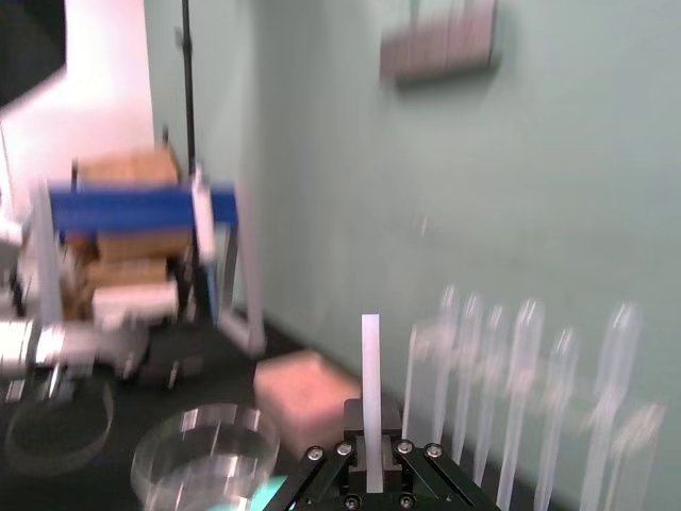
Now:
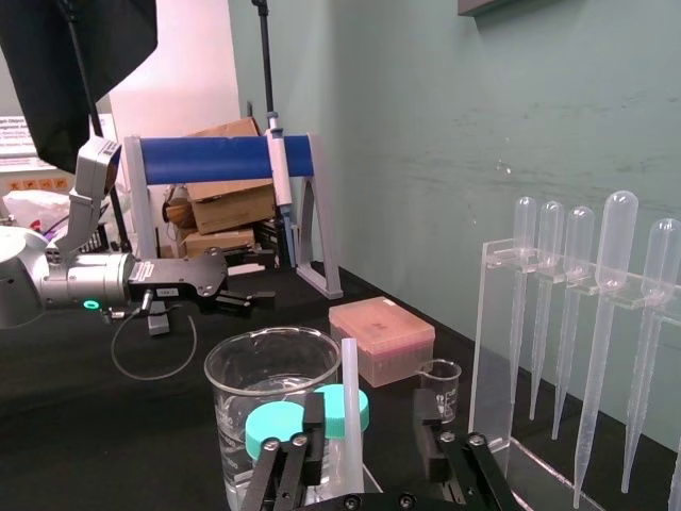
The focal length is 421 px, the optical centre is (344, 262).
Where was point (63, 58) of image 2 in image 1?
out of view
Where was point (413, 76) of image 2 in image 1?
[336, 127]
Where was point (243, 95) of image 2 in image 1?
[158, 116]
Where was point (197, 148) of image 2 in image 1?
[115, 197]
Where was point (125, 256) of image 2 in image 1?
[29, 326]
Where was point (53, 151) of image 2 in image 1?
out of view
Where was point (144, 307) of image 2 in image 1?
[52, 388]
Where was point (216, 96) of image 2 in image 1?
[128, 117]
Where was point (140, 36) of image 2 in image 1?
[46, 57]
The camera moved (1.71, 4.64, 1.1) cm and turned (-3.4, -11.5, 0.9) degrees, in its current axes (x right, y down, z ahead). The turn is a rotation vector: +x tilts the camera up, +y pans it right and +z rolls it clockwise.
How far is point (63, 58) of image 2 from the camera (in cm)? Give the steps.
Match in image 1: out of view, so can't triangulate
Depth: about 105.3 cm
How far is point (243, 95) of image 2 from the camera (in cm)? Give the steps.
Match in image 1: (158, 116)
Lens distortion: small
Without the rotation = (158, 116) rotated by (3.4, 11.5, -0.9) degrees = (247, 100)
Shift in y = 100 - 95 = 5 px, too small to triangulate
Depth: about 250.3 cm
